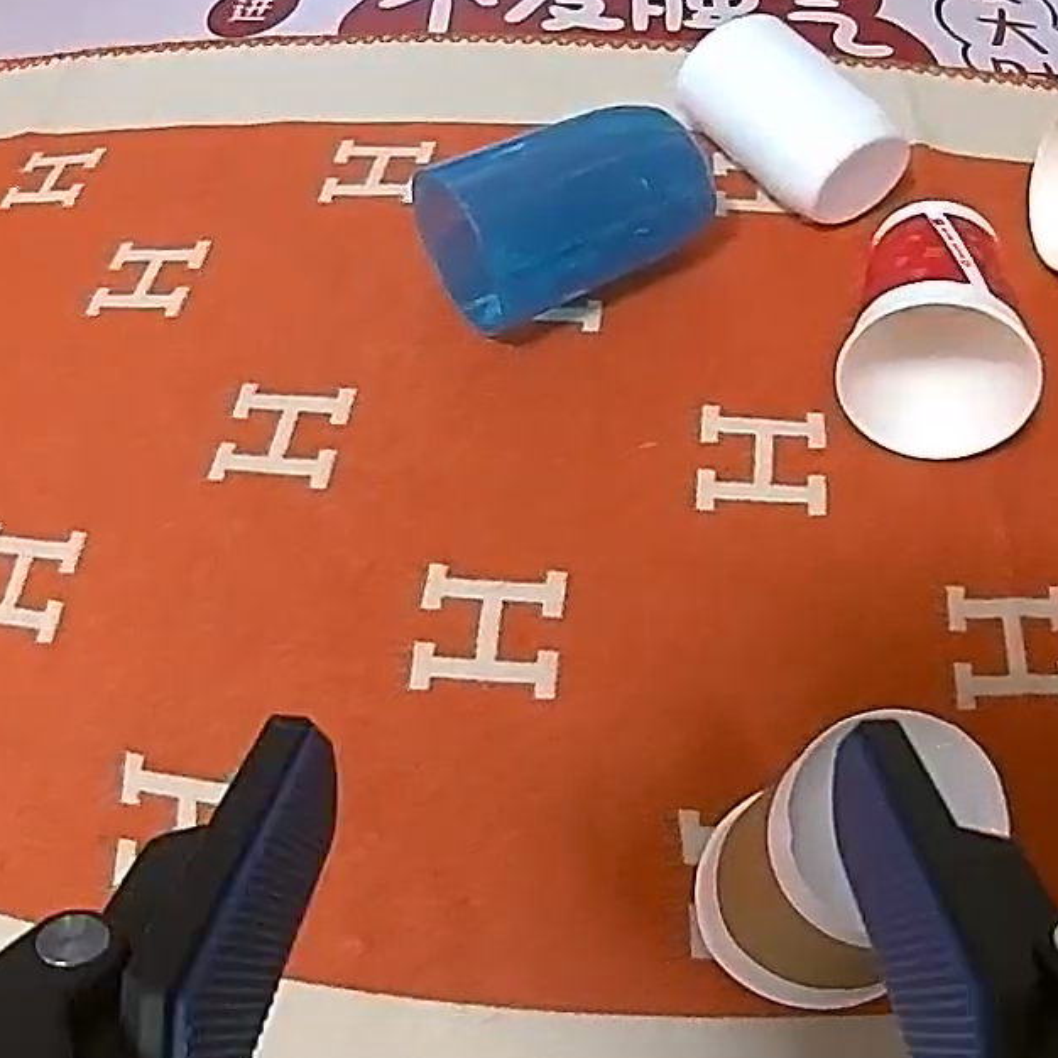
Can I get the width of the blue cup @ (x=534, y=220)? In cm, please.
Roughly 6.7cm.
The blue cup @ (x=534, y=220) — how long is it? In cm, please.
Roughly 11.4cm.
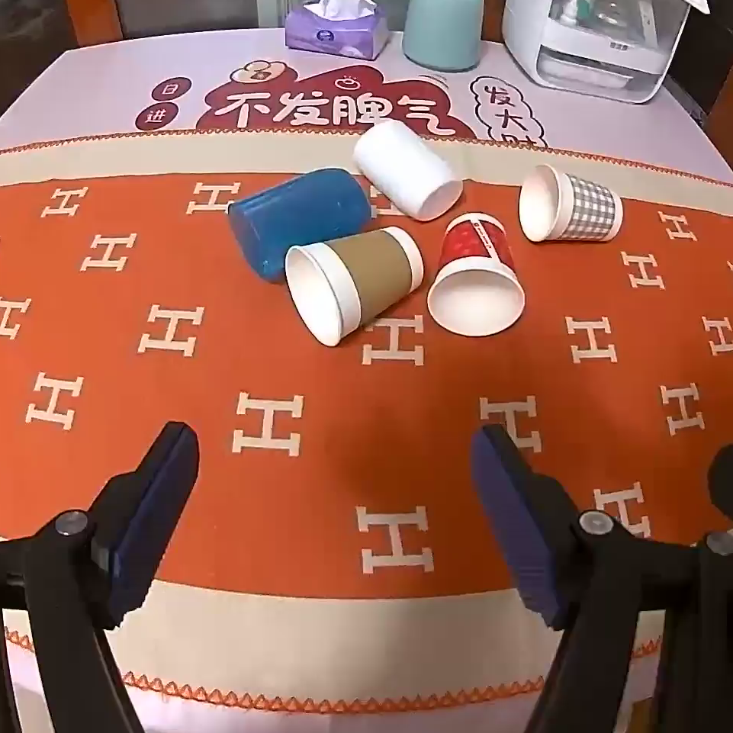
Can I get the width of the red paper cup @ (x=477, y=297)? In cm, please.
Roughly 6.3cm.
The white cup @ (x=406, y=170) — how long is it? In cm, please.
Roughly 10.5cm.
